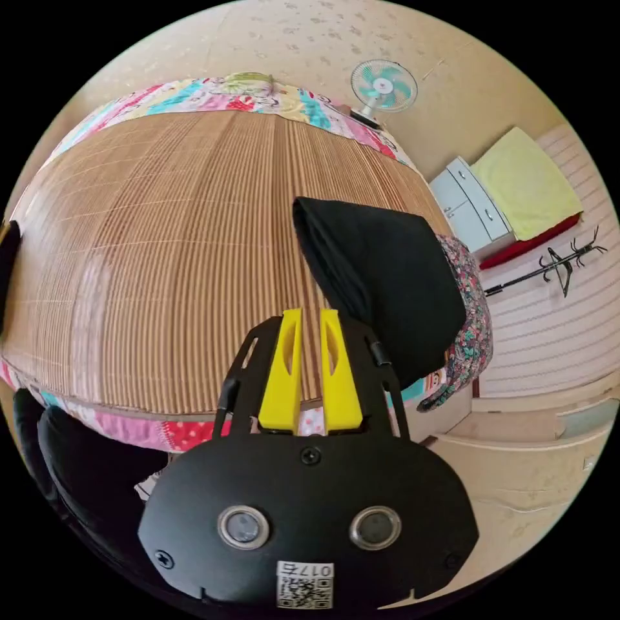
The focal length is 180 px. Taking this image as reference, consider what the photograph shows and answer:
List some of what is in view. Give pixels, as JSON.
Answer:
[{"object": "fan", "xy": [382, 85]}, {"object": "bamboo mat", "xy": [168, 258]}, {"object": "coat stand", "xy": [562, 261]}, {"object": "folded black garment", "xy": [387, 278]}, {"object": "yellow cloth", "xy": [526, 184]}]

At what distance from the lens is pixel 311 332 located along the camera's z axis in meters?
0.213
